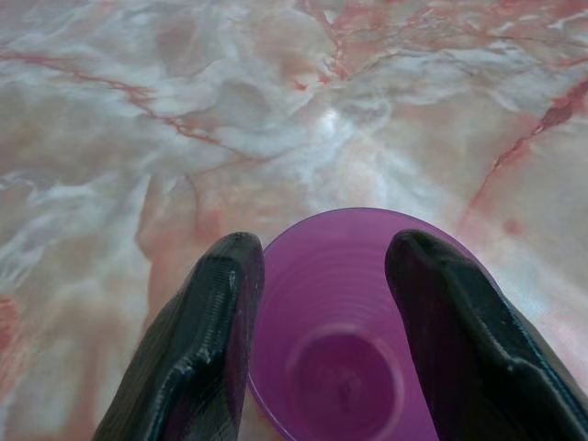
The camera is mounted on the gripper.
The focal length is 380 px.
The distance between the lens and point column 84, row 191 is 24 cm.
Measured point to point, point column 186, row 189 and point column 177, row 115 are 8 cm apart.
Of point column 107, row 248 and point column 177, row 115, the one with the larger depth is point column 177, row 115.
Measured in 3D, the distance from point column 118, row 209 to point column 141, row 158 is 5 cm.
Given point column 83, row 407 and point column 186, row 189, the farther one from the lens is point column 186, row 189.
From where the picture was taken, point column 141, row 158 is about 26 cm away.
Along the camera's viewing axis, point column 118, row 209 is 23 cm out.
